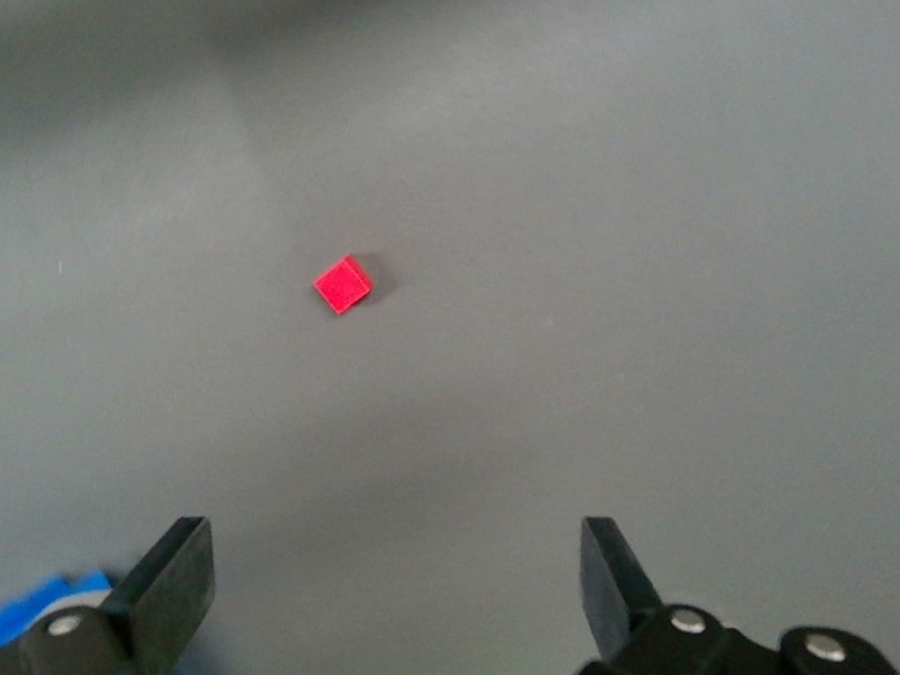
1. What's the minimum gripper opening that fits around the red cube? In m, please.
0.04
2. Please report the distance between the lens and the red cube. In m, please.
0.57
